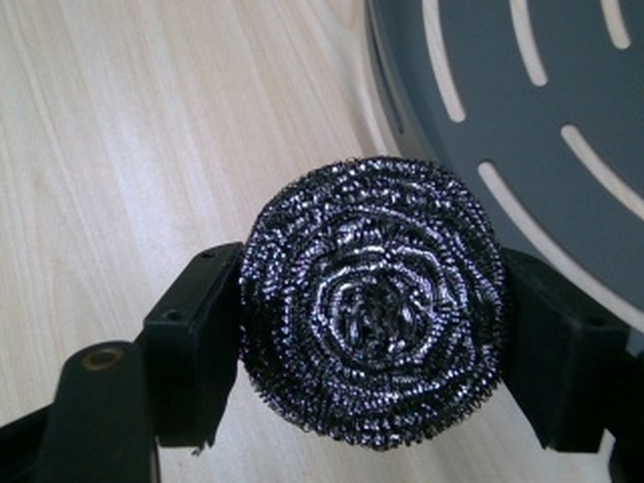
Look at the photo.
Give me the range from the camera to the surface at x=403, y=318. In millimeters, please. 67 millimeters
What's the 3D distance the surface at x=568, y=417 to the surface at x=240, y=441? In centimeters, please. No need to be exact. 15 centimeters
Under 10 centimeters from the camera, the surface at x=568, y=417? Yes
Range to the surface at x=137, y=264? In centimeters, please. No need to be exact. 20 centimeters
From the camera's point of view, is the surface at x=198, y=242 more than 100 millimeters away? Yes
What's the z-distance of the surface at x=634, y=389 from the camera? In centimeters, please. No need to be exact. 6 centimeters
